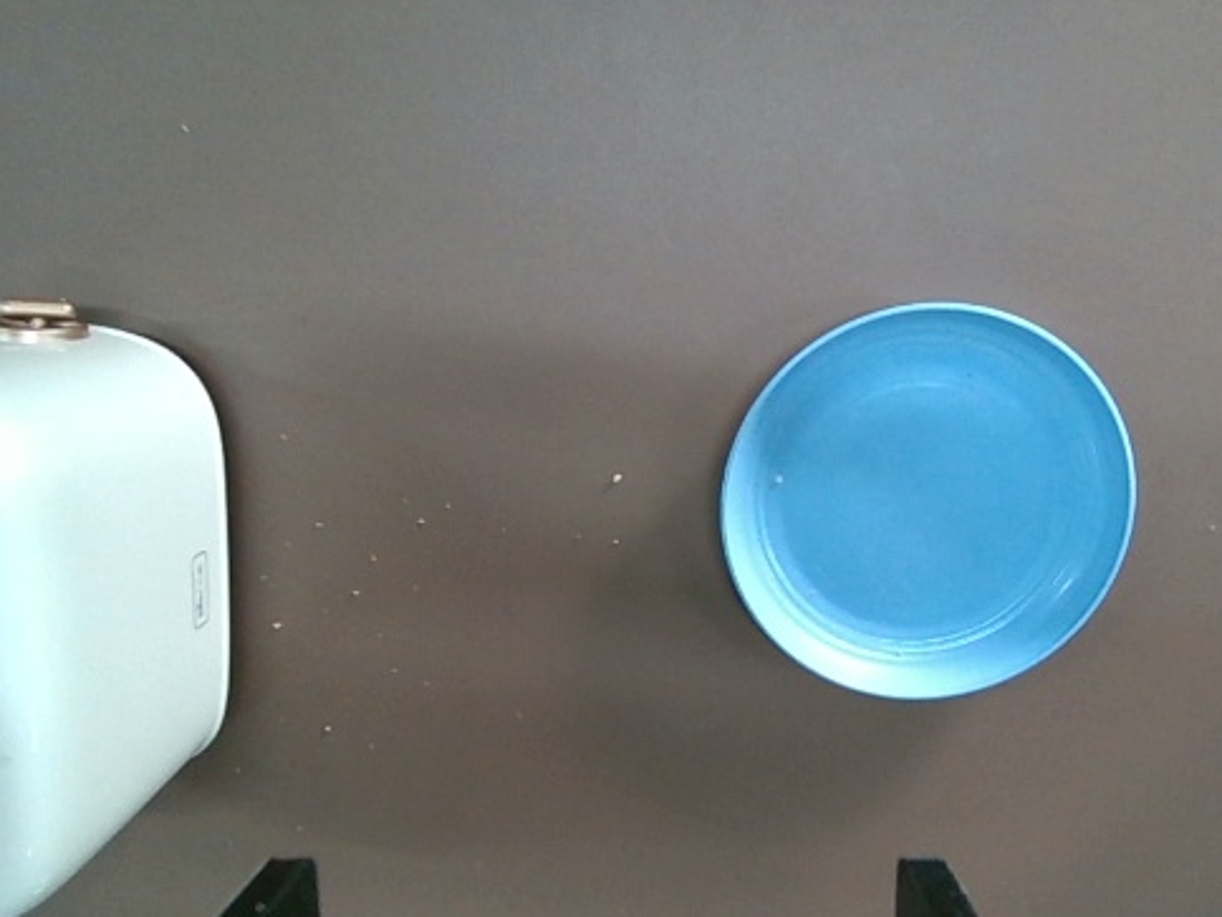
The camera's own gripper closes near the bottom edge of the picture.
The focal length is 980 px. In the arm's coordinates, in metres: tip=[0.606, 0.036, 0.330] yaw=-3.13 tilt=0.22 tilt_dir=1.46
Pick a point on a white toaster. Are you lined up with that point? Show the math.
White toaster: at (44, 630)
Where the gripper would land: (668, 428)
Error right in the picture: about -0.224 m
Error up in the picture: about -0.036 m
Picture right, in the arm's axes = (cos(yaw), sin(yaw)) = (cos(-3.13), sin(-3.13)) = (-1.000, -0.012)
Picture up, in the arm's axes = (-sin(yaw), cos(yaw)) = (0.012, -1.000)
Move = error right * picture right + error up * picture up = -0.224 * (-1.000, -0.012) + (-0.036) * (0.012, -1.000) = (0.224, 0.039) m
Goal = tip + move = (0.606, 0.036) + (0.224, 0.039) = (0.830, 0.075) m
Distance to move = sqrt(0.224^2 + 0.039^2) = 0.227 m
Lined up (within 0.02 m)? 0.227 >= 0.02, so no
